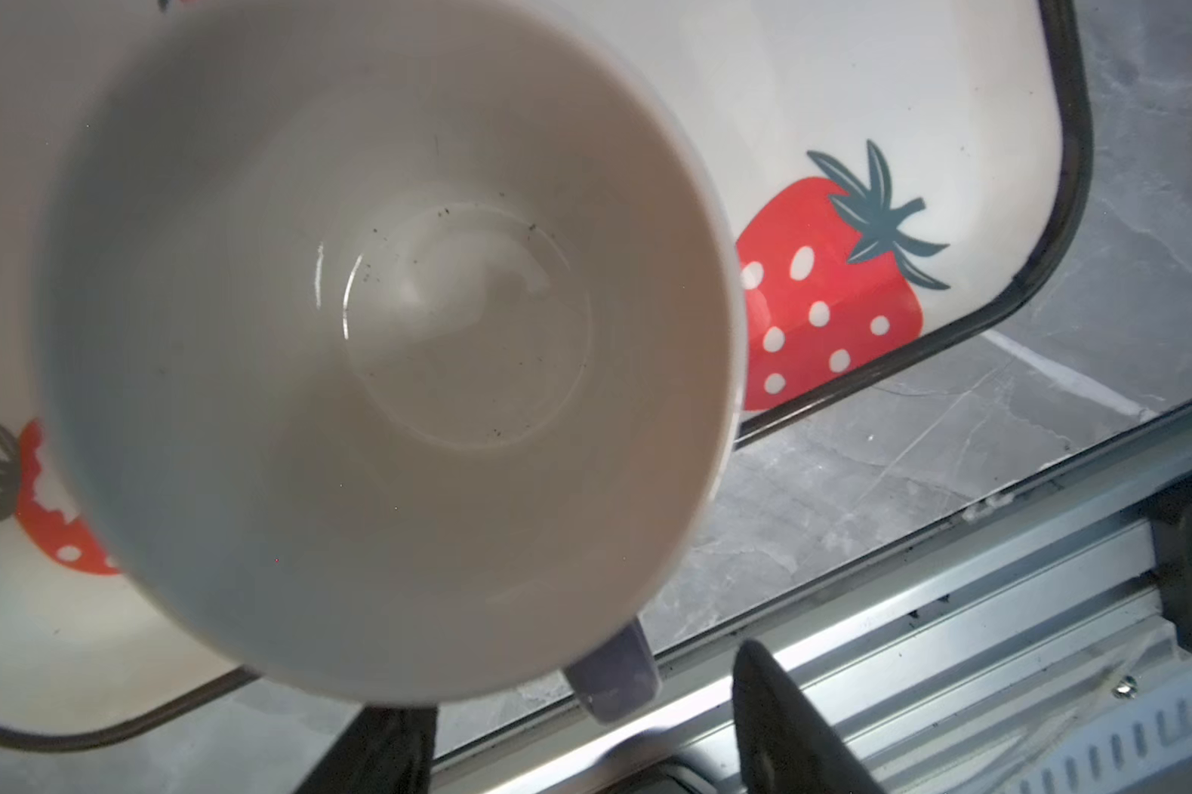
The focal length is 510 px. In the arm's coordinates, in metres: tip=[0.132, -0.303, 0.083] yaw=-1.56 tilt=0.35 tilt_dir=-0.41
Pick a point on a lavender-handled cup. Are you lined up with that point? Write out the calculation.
Lavender-handled cup: at (384, 332)
Going straight down, the gripper lands at: (583, 676)
Error right in the picture ≈ -0.043 m
Error up in the picture ≈ 0.057 m
Picture right, in the arm's axes = (cos(yaw), sin(yaw)) = (cos(-1.56), sin(-1.56)) = (0.011, -1.000)
Picture up, in the arm's axes = (-sin(yaw), cos(yaw)) = (1.000, 0.011)
Move = error right * picture right + error up * picture up = -0.043 * (0.011, -1.000) + 0.057 * (1.000, 0.011) = (0.057, 0.044) m
Goal = tip + move = (0.132, -0.303) + (0.057, 0.044) = (0.189, -0.259) m
Length of the move = sqrt(0.057^2 + 0.044^2) = 0.072 m
Lined up (within 0.02 m)? 0.072 >= 0.02, so no
